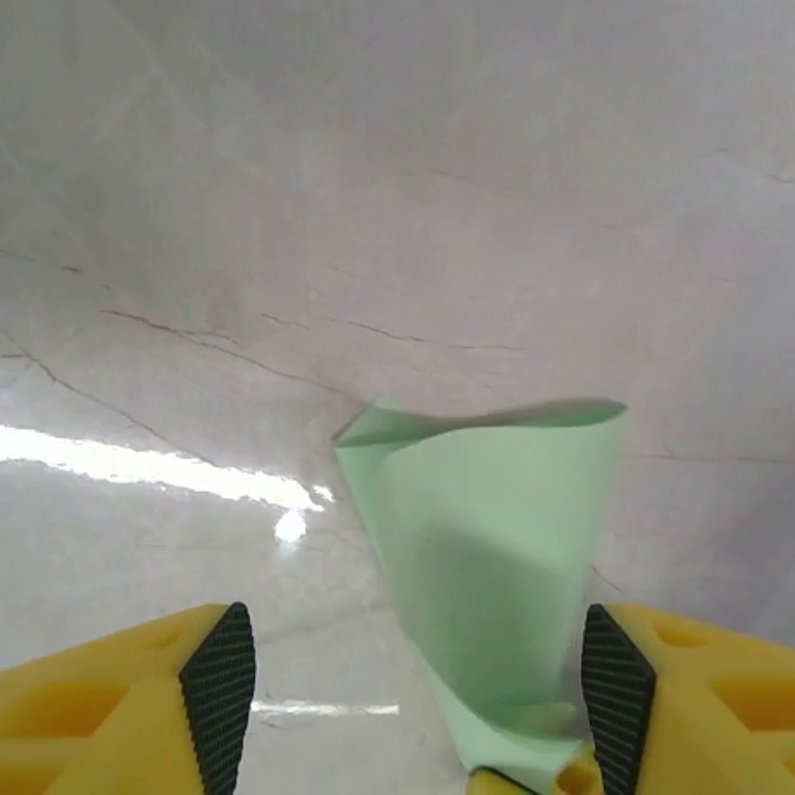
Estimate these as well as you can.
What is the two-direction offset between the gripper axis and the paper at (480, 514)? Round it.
right by 2 cm, down by 4 cm
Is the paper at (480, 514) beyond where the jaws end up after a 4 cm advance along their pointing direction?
yep
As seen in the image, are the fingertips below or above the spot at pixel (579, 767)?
above
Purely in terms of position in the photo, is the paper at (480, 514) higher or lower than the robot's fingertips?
higher
